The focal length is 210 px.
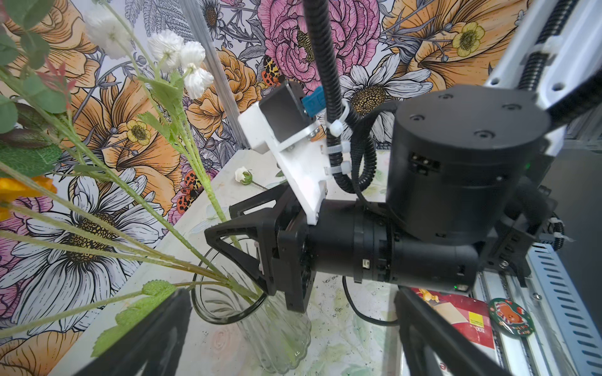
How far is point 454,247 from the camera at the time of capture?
0.426 feet

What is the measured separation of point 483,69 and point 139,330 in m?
0.76

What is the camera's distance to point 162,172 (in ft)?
2.05

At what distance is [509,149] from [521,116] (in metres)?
0.02

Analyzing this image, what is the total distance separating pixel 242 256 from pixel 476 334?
32.7 cm

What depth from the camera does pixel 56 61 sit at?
41.7 centimetres

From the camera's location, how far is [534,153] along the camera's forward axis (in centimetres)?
8.6

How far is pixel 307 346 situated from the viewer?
34.0cm

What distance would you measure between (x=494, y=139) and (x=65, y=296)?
71.0 cm

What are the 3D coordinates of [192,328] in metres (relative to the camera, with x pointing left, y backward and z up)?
(0.195, -0.409, -0.268)

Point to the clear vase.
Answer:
(260, 325)

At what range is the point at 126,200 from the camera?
1.770ft

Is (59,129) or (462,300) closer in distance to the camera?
(59,129)

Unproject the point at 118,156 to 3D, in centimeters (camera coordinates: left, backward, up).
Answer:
(43.0, -51.9, 5.5)

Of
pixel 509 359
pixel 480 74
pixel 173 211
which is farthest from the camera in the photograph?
pixel 173 211

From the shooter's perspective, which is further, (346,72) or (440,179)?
(346,72)

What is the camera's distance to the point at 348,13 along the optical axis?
1.794ft

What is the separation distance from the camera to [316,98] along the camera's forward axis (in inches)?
5.54
